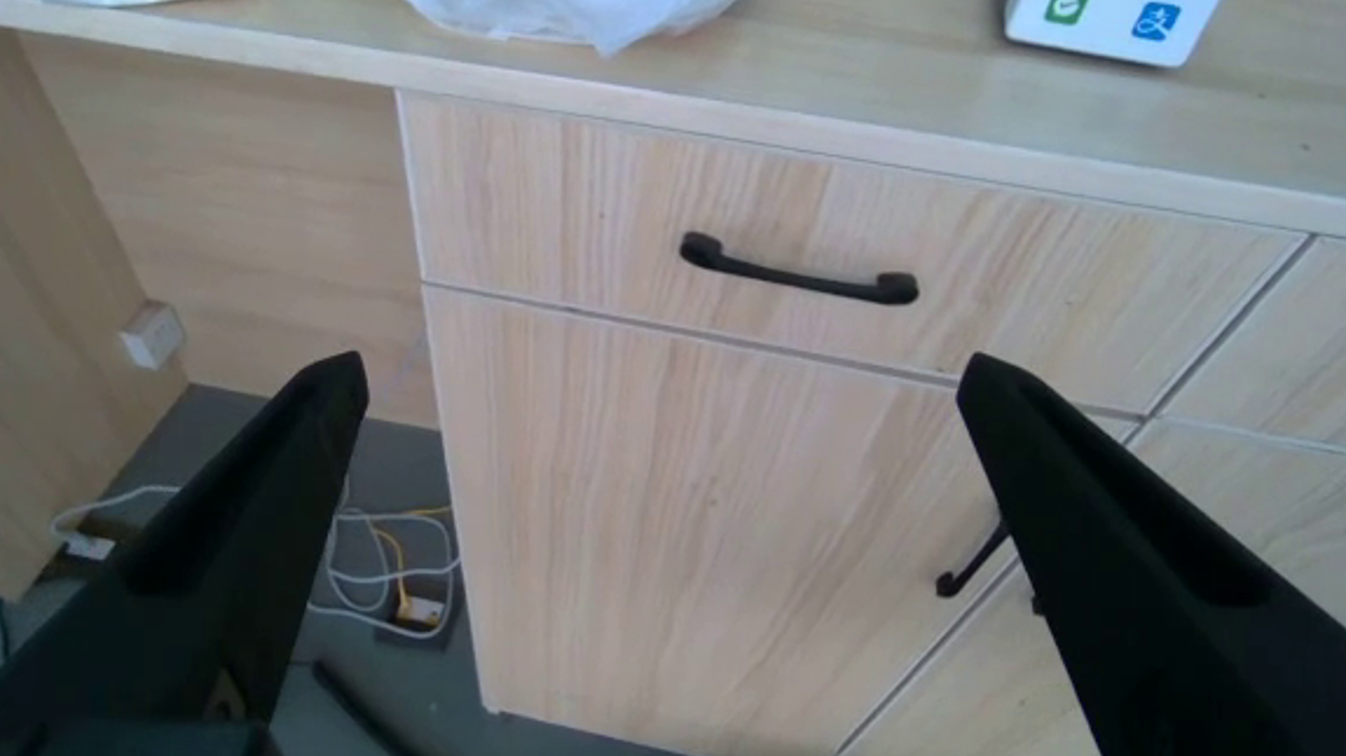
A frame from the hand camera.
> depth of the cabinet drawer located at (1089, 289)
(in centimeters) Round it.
38
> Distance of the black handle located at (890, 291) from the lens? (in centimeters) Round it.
39
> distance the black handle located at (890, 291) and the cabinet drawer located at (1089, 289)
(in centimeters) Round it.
10
